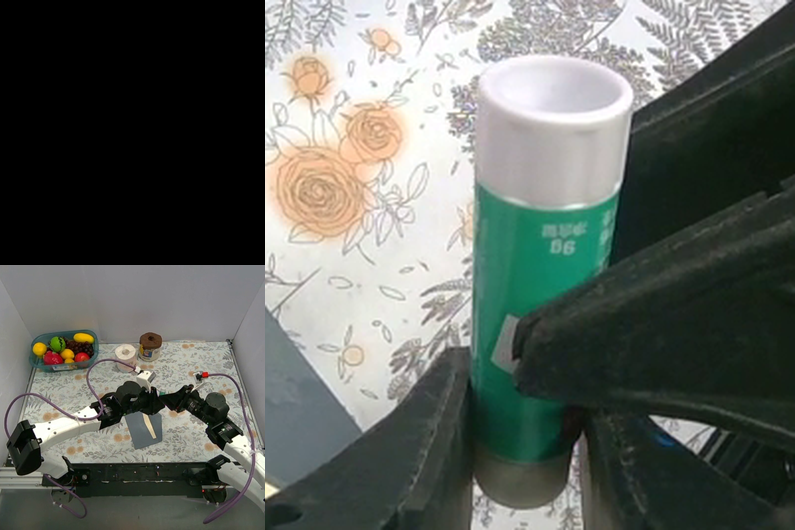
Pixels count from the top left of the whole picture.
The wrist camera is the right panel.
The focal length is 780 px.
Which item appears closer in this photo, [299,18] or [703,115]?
[703,115]

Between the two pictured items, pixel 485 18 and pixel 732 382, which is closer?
pixel 732 382

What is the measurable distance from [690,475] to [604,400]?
0.84 inches

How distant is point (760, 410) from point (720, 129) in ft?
0.143

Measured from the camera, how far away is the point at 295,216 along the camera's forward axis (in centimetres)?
35.0

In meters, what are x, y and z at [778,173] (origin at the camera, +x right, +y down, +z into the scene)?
(0.041, -0.015, 0.129)

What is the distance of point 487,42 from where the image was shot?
0.423m

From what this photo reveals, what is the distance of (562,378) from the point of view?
10.2 centimetres

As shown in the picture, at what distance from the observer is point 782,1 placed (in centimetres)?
55.8

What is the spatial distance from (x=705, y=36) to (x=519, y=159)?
453 millimetres

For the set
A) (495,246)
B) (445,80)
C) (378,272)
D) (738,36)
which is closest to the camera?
(495,246)

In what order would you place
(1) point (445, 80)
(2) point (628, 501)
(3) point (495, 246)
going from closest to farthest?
(2) point (628, 501), (3) point (495, 246), (1) point (445, 80)

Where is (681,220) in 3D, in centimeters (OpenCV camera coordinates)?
(2.5, -0.7, 12.9)

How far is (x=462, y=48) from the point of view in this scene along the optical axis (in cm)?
41.4

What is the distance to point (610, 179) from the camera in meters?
0.098

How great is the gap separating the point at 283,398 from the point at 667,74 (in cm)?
30.6

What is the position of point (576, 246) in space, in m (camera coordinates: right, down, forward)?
(0.006, -0.002, 0.100)

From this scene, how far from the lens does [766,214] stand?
99mm

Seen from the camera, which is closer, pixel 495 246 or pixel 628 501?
pixel 628 501

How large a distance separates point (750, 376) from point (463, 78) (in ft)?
1.081

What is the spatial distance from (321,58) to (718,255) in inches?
12.53

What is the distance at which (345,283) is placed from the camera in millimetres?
353

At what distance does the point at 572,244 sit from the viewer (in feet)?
0.327
